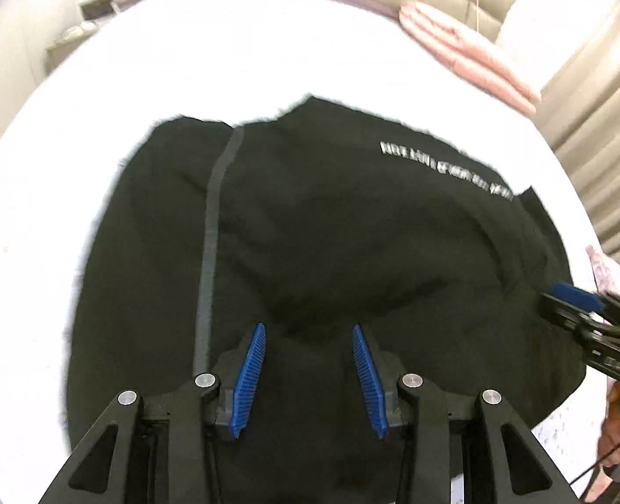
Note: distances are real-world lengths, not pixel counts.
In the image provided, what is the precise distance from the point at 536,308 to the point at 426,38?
3.339ft

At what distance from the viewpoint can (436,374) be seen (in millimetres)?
140

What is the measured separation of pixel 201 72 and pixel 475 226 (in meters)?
0.396

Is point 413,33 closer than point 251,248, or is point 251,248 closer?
point 251,248

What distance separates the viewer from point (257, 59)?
1.150 ft

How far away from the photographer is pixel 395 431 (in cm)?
6.0

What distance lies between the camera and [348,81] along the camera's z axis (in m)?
0.380

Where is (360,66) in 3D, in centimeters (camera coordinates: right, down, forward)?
(9.7, -36.2, 42.8)

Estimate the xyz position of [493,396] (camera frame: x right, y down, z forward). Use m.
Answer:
(0.056, 0.044, 0.059)

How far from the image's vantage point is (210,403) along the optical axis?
6.7cm

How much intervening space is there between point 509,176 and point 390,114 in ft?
0.906

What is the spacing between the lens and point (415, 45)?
2.190ft

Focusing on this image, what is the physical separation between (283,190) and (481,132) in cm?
51.6

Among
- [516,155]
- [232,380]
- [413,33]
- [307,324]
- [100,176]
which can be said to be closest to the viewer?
[232,380]

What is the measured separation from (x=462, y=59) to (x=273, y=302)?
977 millimetres

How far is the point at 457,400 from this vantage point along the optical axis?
0.065m

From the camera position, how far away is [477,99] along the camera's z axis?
1.874 ft

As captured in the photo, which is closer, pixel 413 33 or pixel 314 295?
pixel 314 295

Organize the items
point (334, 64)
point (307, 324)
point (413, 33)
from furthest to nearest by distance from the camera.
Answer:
point (413, 33) > point (334, 64) > point (307, 324)

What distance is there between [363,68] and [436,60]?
18.65 inches

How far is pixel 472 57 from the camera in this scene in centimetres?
60.5

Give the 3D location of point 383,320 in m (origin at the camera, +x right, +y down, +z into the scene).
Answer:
(0.046, 0.043, 0.162)
